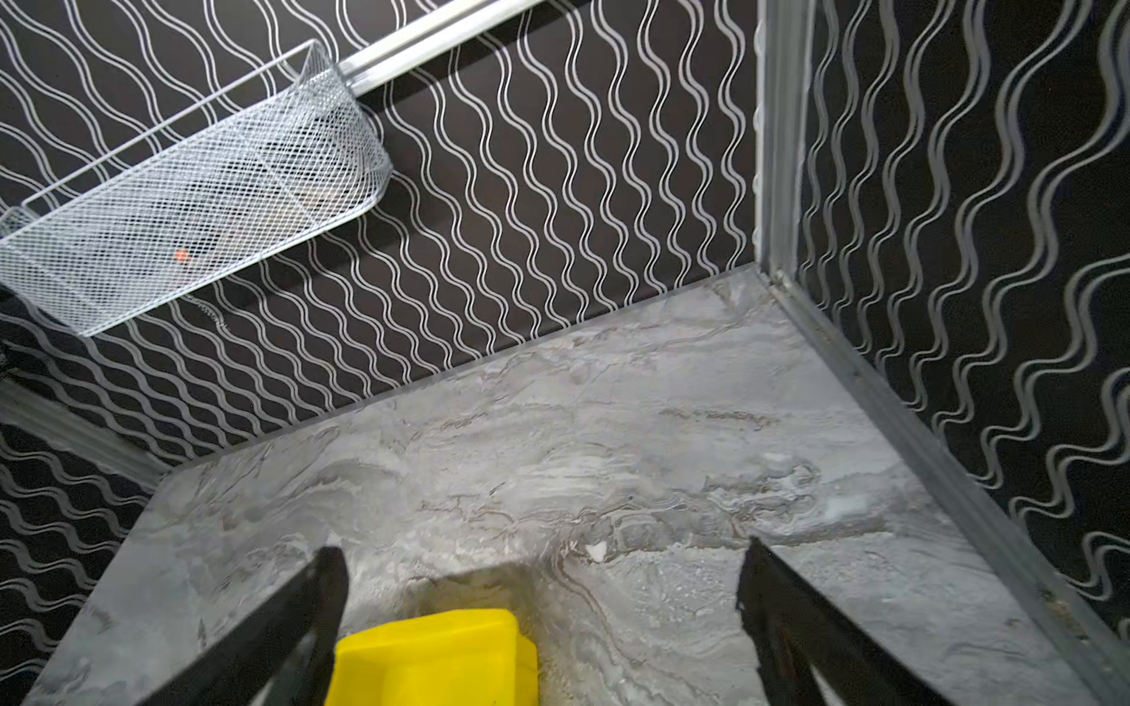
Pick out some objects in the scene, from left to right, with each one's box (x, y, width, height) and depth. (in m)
white wire mesh basket: [0, 41, 392, 295], 0.355 m
yellow plastic bin: [325, 609, 213, 97], 0.374 m

